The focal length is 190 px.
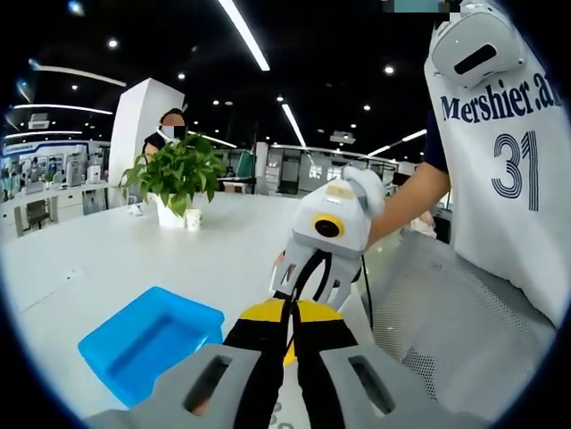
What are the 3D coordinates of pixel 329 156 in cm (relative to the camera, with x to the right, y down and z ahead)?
(109.9, -156.2, 480.7)

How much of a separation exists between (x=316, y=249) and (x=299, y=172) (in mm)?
4850

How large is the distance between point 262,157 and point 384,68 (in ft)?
12.157

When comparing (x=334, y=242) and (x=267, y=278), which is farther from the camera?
(x=267, y=278)

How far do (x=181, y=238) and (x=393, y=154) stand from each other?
19.625 feet

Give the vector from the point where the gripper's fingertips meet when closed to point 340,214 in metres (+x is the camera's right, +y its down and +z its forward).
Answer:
(0.039, -0.059, 0.035)

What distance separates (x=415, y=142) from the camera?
4.129m

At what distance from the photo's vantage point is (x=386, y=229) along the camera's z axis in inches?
9.94

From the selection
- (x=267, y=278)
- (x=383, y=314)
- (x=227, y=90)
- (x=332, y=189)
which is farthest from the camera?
(x=227, y=90)

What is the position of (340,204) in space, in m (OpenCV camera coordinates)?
(0.043, -0.009, 0.152)

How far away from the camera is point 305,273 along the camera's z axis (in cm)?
19.0

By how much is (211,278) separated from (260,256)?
16.6 centimetres

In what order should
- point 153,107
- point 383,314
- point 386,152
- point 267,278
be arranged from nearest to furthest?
point 383,314 → point 267,278 → point 153,107 → point 386,152

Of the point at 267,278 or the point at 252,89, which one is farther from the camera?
the point at 252,89

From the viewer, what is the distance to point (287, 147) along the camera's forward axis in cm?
480.8

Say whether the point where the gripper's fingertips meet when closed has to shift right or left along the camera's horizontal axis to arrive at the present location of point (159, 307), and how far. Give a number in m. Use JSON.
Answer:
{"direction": "left", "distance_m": 0.193}

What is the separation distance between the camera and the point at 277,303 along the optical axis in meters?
0.104

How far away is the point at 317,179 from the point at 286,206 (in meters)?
3.779

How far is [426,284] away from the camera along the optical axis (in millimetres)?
222

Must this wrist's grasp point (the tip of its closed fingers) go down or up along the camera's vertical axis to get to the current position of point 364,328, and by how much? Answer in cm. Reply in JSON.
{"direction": "down", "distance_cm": 12.2}

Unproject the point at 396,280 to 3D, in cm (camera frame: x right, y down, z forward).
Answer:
(19.1, 11.5, 27.9)

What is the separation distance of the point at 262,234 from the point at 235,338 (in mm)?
608

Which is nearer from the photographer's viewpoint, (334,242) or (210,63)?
(334,242)

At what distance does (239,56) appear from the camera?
2.013m

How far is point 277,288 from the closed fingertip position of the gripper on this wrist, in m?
0.065

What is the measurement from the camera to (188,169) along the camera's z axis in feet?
1.757

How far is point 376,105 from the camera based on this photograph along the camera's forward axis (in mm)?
3007
